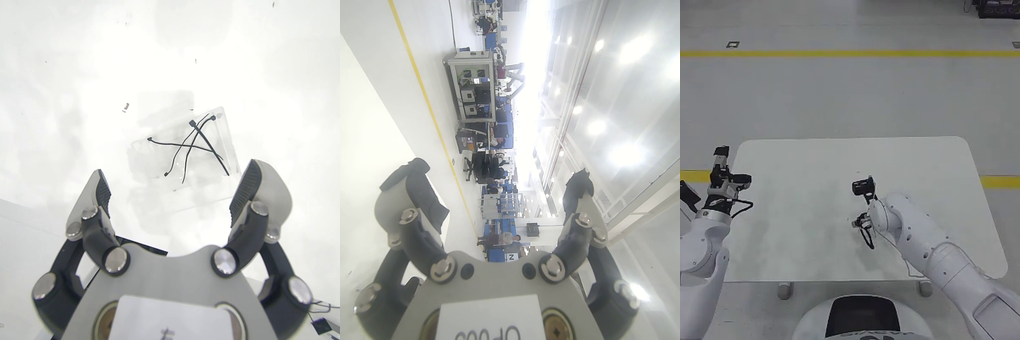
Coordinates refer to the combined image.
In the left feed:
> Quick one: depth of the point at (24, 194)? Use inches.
9.6 in
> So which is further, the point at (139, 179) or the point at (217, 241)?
The point at (217, 241)
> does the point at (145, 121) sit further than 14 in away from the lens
Nope
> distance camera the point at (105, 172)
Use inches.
8.2 in
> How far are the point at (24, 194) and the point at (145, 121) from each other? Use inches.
9.5 in
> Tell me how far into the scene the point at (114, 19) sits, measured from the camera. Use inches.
5.2 in
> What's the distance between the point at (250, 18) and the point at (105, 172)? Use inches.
9.3 in
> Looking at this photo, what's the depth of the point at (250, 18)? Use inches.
4.7 in
